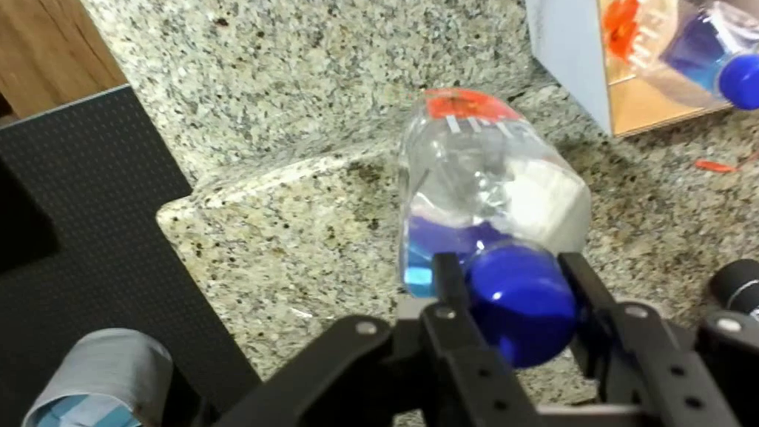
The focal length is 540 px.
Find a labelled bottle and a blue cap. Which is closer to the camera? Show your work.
Labelled bottle: pixel (495, 195), depth ≈ 16.3 cm
Blue cap: pixel (751, 75), depth ≈ 32.0 cm
Depths: 16.3 < 32.0
Answer: labelled bottle
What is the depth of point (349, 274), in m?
0.656
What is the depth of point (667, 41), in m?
0.388
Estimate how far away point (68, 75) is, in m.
1.423
